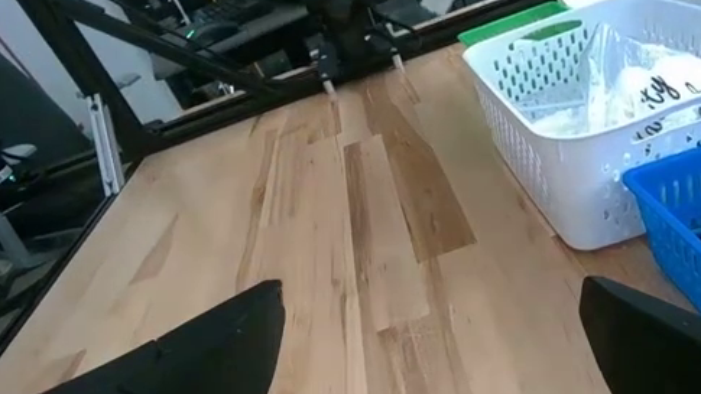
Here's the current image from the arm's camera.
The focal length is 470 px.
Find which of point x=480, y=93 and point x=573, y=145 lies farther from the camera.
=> point x=480, y=93
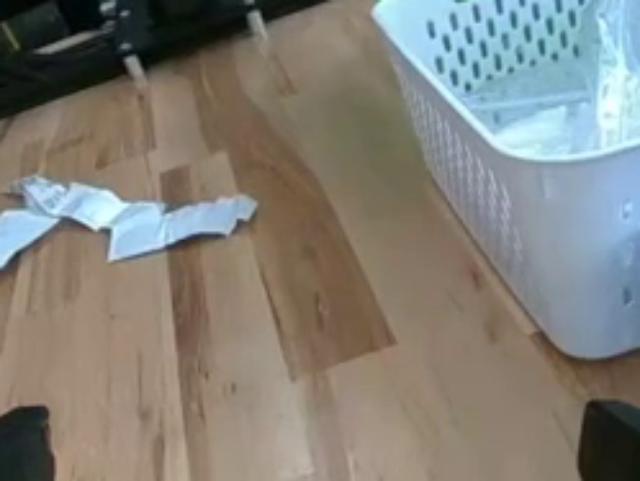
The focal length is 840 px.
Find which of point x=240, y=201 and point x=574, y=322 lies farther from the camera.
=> point x=240, y=201
